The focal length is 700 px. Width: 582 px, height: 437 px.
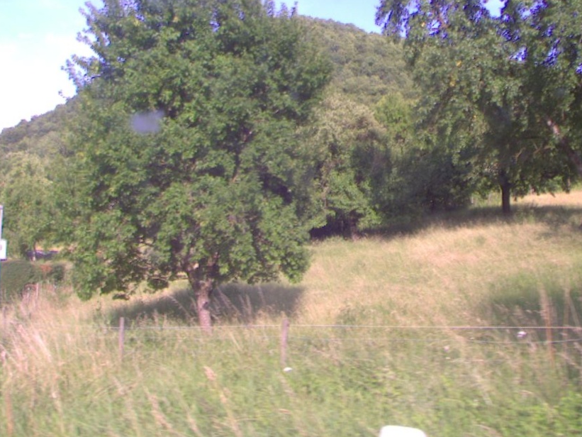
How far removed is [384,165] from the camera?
118ft

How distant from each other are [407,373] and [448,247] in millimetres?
20829

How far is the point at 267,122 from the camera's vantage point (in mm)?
14154

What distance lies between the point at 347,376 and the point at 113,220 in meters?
7.21

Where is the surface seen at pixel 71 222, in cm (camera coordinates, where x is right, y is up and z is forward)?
(-417, -8, 1342)

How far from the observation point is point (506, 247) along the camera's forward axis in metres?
24.6

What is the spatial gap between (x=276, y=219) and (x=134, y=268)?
4.22 metres

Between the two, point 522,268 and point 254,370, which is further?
point 522,268

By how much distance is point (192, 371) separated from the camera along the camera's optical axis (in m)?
8.16

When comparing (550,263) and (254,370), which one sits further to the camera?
(550,263)

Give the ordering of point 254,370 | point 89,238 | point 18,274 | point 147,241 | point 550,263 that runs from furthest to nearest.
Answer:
point 18,274 > point 550,263 > point 147,241 > point 89,238 > point 254,370

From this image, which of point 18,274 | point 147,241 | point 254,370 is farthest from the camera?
point 18,274

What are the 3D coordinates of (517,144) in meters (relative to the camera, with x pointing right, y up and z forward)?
(9.52, 2.98, 29.19)

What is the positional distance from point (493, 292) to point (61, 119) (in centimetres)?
1082

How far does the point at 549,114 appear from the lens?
88.1 ft

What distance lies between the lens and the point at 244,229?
12.9 m

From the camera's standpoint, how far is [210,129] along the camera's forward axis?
42.4 ft

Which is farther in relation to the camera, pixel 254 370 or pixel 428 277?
pixel 428 277

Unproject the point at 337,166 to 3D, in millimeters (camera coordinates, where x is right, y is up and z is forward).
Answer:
(2447, 2628, 36753)

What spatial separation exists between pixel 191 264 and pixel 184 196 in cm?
247

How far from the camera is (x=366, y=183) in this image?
115 ft

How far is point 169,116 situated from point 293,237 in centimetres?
415

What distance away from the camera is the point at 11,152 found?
69109mm
